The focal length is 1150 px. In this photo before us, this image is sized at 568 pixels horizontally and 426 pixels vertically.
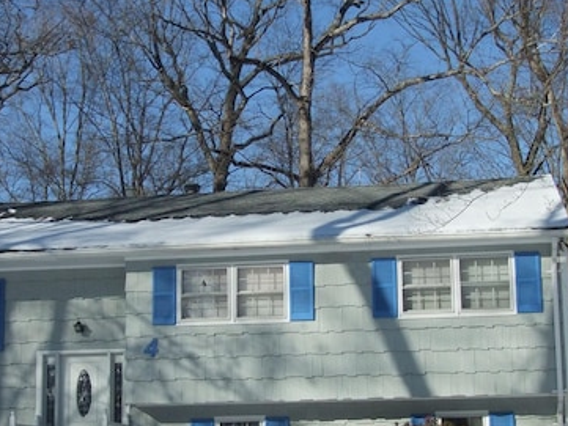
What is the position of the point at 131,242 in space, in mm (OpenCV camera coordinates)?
(-2306, 452, 17369)

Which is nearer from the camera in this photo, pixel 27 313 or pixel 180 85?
pixel 27 313

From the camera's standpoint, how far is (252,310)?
17.3 meters

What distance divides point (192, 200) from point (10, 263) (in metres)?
3.72

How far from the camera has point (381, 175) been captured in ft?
102

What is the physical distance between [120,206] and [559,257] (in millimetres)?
7572

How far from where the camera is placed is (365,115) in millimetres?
29433

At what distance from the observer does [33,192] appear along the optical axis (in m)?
34.7

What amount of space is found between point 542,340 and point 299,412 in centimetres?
374

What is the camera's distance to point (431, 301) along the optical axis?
17020 millimetres

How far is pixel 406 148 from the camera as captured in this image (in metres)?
30.4

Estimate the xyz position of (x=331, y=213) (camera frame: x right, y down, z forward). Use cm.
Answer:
(74, 0, 1821)

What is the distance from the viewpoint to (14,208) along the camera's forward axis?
68.1 ft

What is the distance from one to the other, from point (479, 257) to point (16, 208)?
8578mm

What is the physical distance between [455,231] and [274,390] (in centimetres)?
351

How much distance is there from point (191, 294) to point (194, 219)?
5.46 ft

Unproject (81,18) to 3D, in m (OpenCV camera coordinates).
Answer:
(-5.54, -5.32, 31.45)

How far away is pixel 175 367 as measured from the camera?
17163 millimetres

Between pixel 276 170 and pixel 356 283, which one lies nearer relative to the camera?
pixel 356 283

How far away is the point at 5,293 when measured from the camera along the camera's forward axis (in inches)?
716
